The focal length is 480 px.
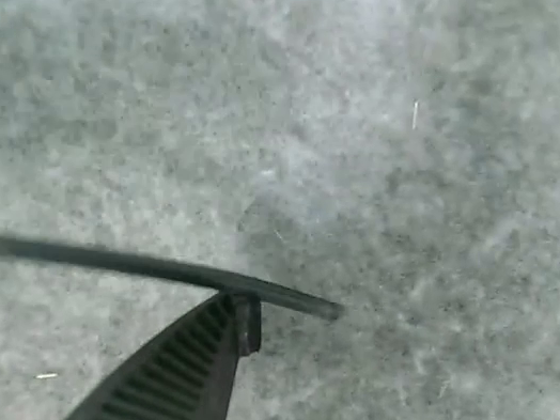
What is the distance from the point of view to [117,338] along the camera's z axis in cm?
12.6

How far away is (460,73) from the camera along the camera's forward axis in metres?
0.128

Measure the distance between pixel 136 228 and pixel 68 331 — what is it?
31 millimetres

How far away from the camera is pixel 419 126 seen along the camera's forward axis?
12.8cm

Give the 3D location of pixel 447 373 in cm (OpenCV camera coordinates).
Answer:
(4.6, 4.5, 13.2)

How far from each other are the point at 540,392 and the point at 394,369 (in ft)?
0.142

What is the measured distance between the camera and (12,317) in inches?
4.88

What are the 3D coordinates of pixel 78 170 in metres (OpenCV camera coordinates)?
(-0.050, -0.010, 0.123)

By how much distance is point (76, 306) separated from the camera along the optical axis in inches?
4.91

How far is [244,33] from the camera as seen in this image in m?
0.124

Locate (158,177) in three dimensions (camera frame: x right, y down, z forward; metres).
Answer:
(-0.031, -0.008, 0.125)

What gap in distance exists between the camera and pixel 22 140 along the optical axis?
122mm

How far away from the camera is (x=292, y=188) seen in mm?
127

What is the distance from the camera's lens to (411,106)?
128 millimetres

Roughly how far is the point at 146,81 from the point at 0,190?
0.045 metres

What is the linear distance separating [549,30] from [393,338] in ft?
0.308

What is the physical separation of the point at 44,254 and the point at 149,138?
0.039 metres

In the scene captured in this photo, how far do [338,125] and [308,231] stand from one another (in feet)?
0.095
